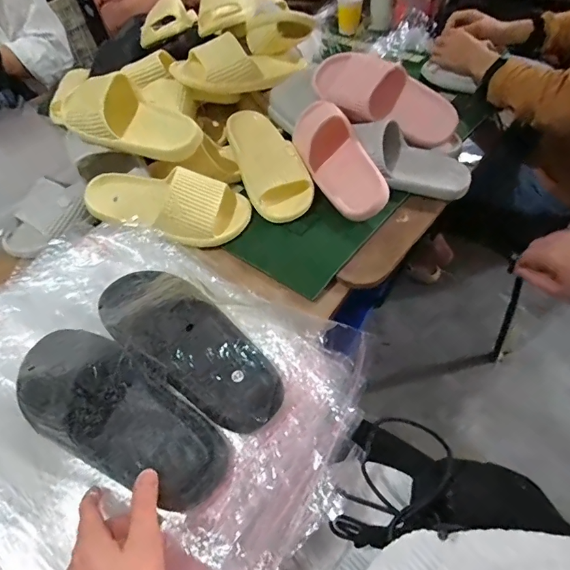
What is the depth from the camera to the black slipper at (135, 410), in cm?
41.2
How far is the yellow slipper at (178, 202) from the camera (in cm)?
62.3
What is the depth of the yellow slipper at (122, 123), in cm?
65.4
